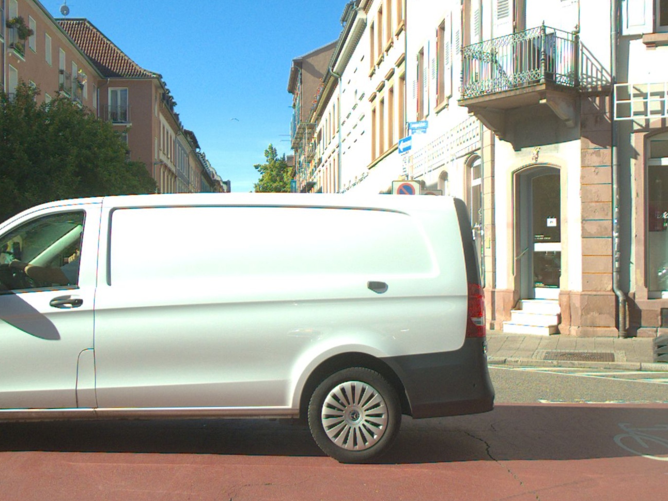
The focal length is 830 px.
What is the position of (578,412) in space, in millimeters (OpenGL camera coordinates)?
(2268, -1433, -7846)

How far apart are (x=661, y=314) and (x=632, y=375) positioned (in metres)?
4.41

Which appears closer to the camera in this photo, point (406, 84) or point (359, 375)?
point (359, 375)

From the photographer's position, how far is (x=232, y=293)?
5987 mm

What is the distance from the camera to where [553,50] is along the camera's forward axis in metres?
14.7

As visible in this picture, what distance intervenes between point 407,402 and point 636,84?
1083cm

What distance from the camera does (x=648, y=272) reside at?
14.9 meters

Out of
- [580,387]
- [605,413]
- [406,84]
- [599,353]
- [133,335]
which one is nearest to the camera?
[133,335]

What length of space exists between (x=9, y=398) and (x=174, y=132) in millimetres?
65731

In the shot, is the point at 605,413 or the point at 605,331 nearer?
the point at 605,413

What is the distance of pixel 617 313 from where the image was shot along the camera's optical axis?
1494 cm

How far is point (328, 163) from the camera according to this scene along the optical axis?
179 ft

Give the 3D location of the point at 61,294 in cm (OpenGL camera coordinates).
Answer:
(-200, -31, -605)

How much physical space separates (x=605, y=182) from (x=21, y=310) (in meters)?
11.5

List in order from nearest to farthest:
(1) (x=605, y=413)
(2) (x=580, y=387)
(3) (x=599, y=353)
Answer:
(1) (x=605, y=413)
(2) (x=580, y=387)
(3) (x=599, y=353)

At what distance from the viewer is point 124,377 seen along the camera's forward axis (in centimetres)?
605

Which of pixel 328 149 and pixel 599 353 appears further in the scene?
pixel 328 149

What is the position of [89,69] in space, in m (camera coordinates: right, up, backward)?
(-14.77, 10.43, -49.84)

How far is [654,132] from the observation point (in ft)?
48.7

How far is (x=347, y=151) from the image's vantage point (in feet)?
143

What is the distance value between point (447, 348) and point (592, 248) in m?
9.95

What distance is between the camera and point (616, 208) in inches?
589

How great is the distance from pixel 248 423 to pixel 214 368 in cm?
46
